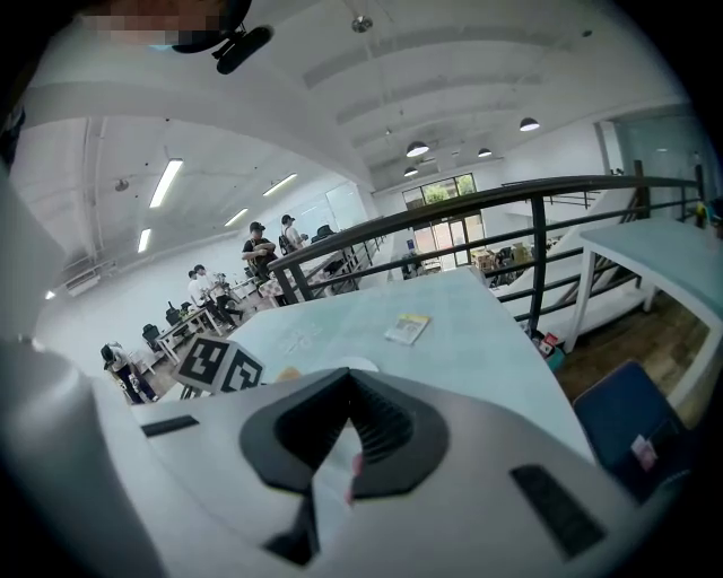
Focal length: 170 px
[INFO] range to the point at 304,364: 43.6 centimeters
[INFO] depth gap the point at 310,209 vs the point at 294,256: 361.4 centimeters
[INFO] the point at 313,329 range from camera: 59.9 centimeters
